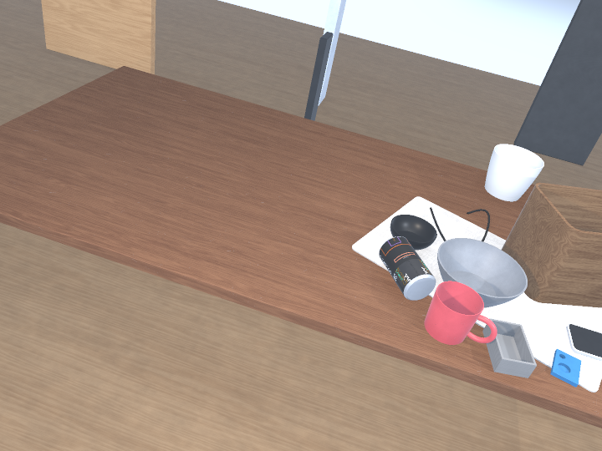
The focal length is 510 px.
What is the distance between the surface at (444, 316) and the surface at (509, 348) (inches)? 5.9
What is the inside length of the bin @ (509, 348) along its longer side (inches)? 3.4
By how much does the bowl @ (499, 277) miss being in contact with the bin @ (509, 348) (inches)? 1.3
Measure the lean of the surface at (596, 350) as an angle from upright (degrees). 90
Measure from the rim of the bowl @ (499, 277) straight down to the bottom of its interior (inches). 2.3
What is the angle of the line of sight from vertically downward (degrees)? 55
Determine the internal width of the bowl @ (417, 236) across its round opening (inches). 3.8
